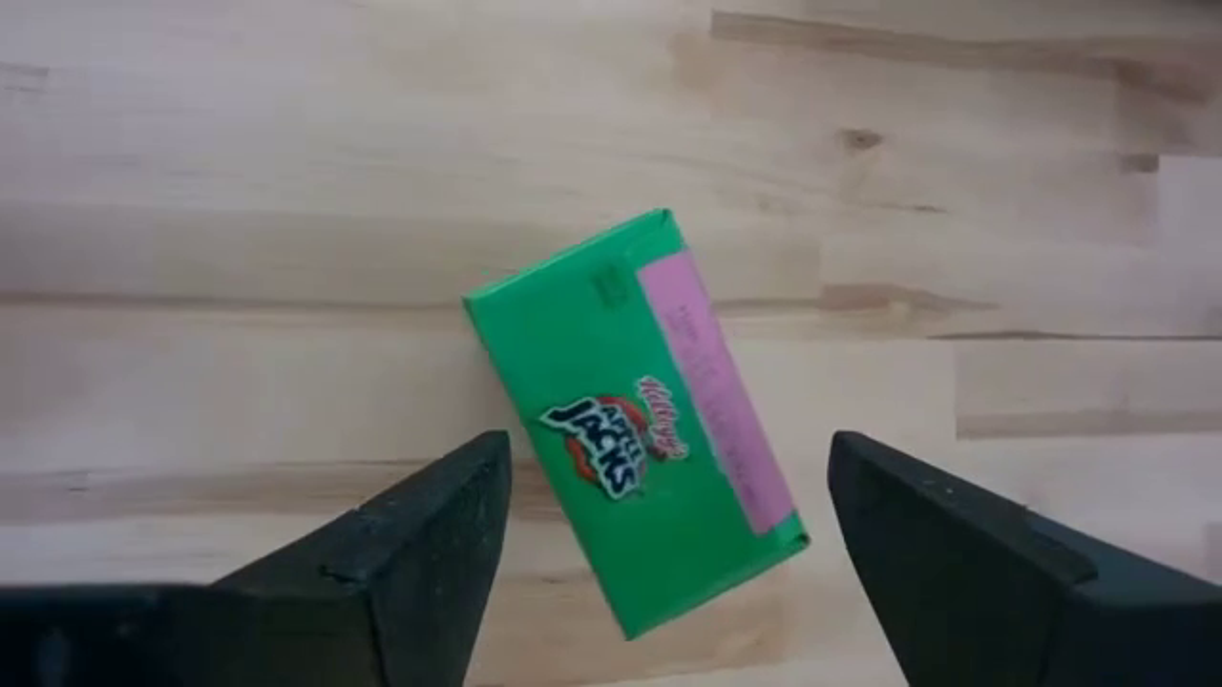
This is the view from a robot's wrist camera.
**Do you know how wide the green cereal box seen at (x=596, y=325) is (m)?**
0.039 meters

**Tell me the actual length of the green cereal box seen at (x=596, y=325). (in m)**
0.069 meters

**Along the viewing direction, how far away is the green cereal box seen at (x=596, y=325) (m)?**
0.112 meters

